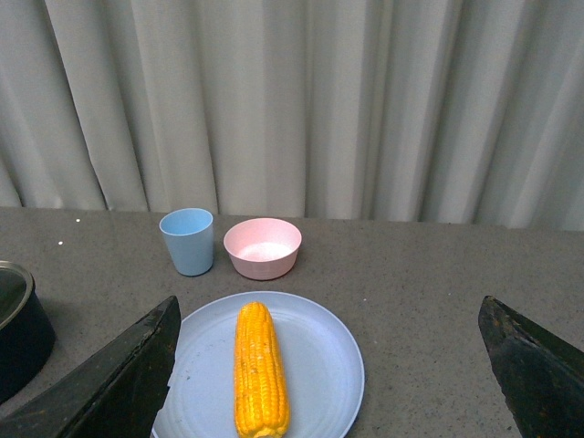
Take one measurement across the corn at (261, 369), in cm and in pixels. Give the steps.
Real span ≈ 4.9 cm
Edges: (233, 370), (283, 369)
Span in the image = √((283 − 233)² + (370 − 369)²) = 50 px
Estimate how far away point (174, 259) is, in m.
0.54
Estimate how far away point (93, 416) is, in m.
0.06
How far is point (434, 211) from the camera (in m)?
0.72
